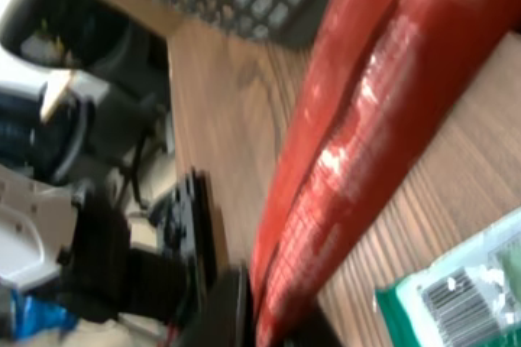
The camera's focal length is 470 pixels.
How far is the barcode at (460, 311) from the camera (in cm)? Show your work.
Physical span ≈ 2.9 cm
Edges: (437, 323), (484, 300)
Apparent span = √((484 − 437)² + (323 − 300)²) = 52 px
Distance = focal length × physical span / apparent span = 470 × 2.9 / 52 = 26.2 cm
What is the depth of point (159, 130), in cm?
254.0
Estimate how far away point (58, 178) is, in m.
2.29
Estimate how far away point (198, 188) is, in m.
0.54
